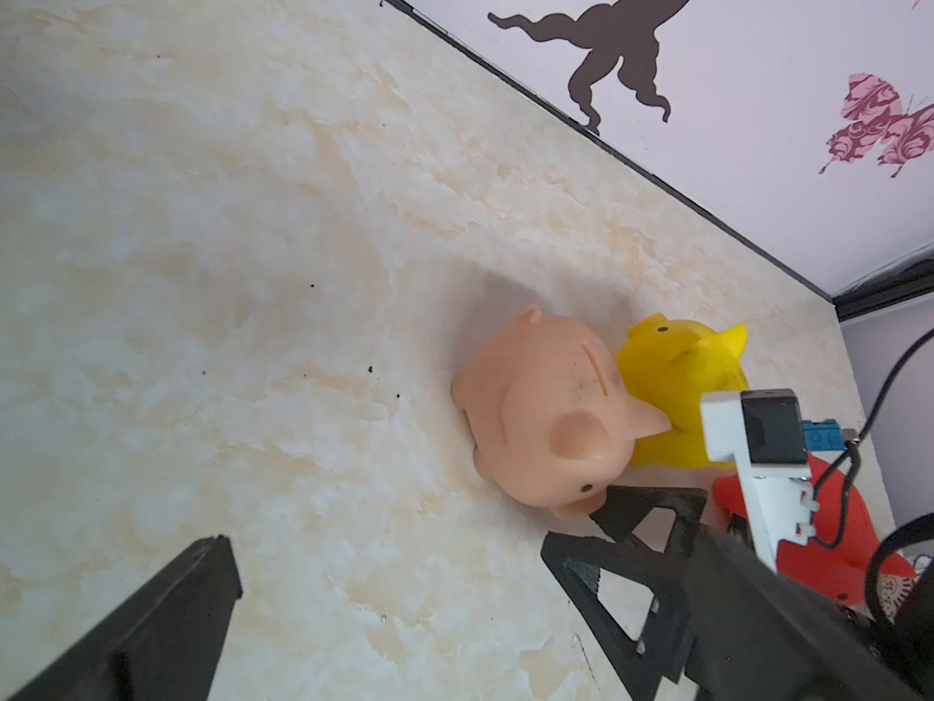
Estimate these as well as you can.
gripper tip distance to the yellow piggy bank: 322 mm.
